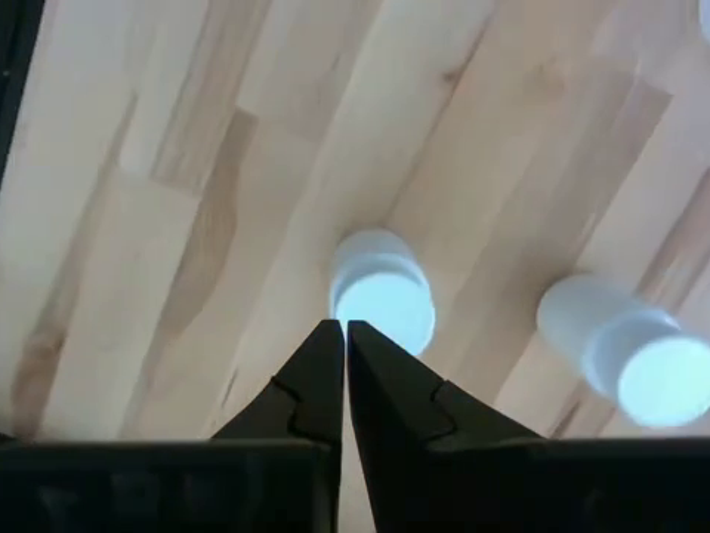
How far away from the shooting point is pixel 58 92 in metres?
0.211

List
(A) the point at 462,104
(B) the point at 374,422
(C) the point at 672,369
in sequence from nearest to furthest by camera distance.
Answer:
1. (B) the point at 374,422
2. (C) the point at 672,369
3. (A) the point at 462,104

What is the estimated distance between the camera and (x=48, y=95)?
0.211m

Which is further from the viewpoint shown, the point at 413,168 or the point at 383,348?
the point at 413,168

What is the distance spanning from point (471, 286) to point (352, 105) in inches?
4.03

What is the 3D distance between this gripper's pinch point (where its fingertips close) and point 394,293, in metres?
0.060

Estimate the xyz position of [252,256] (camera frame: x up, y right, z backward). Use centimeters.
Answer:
(0.5, -5.1, -23.3)

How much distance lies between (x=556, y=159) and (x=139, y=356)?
0.227 m

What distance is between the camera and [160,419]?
256 millimetres

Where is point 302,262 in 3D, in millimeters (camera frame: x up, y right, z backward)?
(2, -26, -235)

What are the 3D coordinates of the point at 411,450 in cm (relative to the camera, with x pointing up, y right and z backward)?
(-2.4, 0.7, -6.5)

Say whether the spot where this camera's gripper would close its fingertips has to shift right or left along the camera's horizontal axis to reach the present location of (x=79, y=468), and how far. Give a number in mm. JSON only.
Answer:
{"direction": "left", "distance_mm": 19}

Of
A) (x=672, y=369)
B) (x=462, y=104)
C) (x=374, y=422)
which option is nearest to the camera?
(x=374, y=422)

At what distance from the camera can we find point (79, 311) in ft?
0.784

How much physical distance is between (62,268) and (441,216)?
0.628ft

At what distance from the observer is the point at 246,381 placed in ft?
0.822

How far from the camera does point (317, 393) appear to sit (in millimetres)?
71

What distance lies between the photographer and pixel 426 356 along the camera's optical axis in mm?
249

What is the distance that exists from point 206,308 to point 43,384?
106 mm

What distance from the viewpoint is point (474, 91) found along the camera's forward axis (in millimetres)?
216

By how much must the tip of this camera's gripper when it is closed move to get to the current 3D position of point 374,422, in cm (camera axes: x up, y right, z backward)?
(-0.8, 0.4, 2.8)

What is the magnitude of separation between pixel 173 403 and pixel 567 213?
221mm

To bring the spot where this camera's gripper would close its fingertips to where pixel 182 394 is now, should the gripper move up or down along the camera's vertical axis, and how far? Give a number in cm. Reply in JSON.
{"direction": "down", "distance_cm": 5.1}

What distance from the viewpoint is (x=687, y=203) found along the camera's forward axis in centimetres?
23.2

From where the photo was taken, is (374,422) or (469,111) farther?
(469,111)

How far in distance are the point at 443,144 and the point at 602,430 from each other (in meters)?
0.171

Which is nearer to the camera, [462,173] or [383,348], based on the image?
[383,348]
